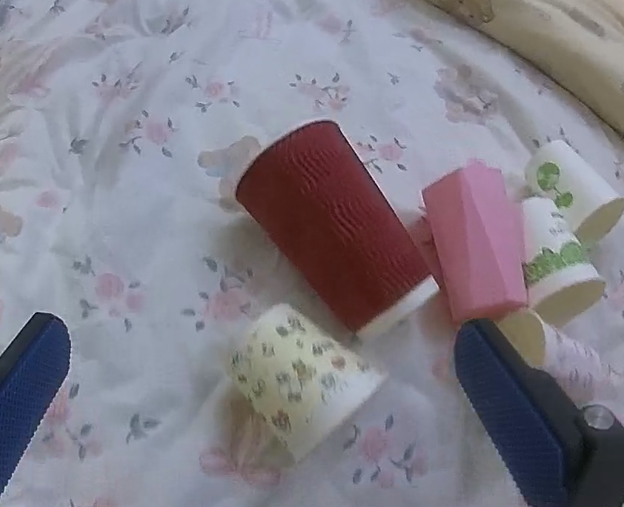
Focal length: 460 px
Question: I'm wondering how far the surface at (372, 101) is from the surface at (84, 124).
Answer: 25.8 cm

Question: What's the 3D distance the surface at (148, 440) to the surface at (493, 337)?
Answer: 21.6 cm

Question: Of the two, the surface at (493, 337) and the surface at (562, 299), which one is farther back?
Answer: the surface at (562, 299)

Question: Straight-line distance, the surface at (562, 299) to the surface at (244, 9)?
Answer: 40.9 cm

